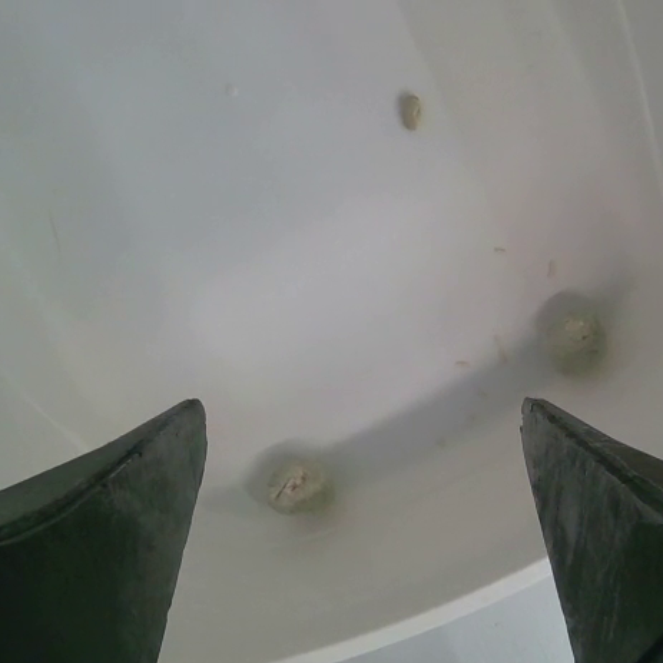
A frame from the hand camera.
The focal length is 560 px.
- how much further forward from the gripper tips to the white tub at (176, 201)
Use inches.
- The white tub is 5.9 inches ahead.
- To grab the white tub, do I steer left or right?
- I'm going with left.
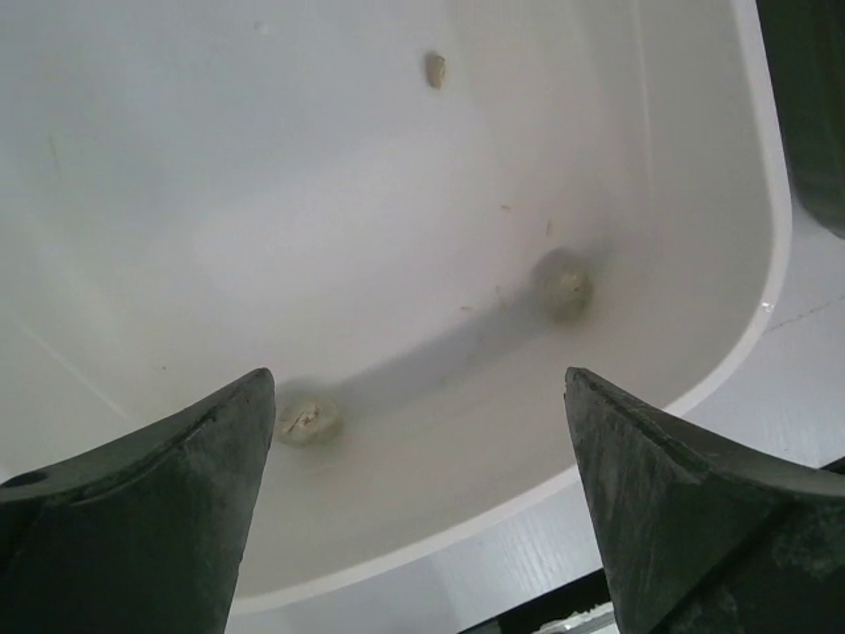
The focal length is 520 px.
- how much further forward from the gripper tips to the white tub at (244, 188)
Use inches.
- The white tub is 5.3 inches ahead.
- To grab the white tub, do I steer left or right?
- I'm going with left.
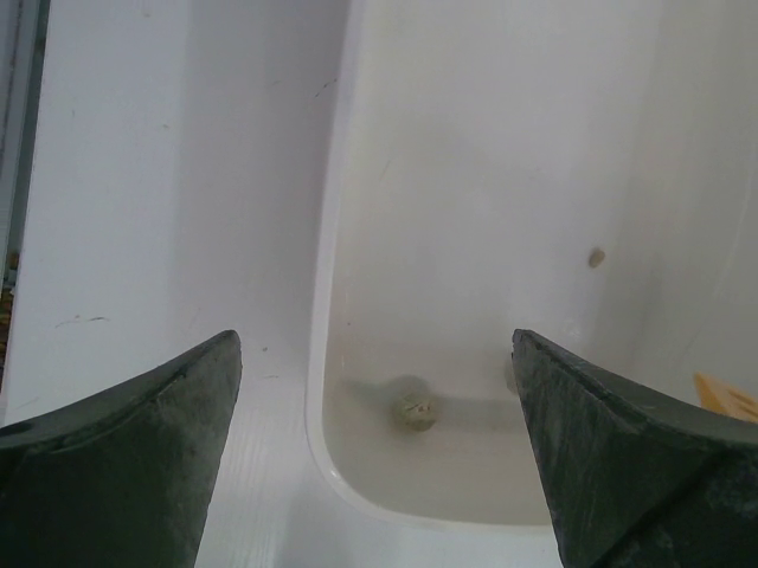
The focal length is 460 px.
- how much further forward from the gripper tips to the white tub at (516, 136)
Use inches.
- The white tub at (516, 136) is 9.0 inches ahead.
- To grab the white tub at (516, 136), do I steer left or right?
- I'm going with right.
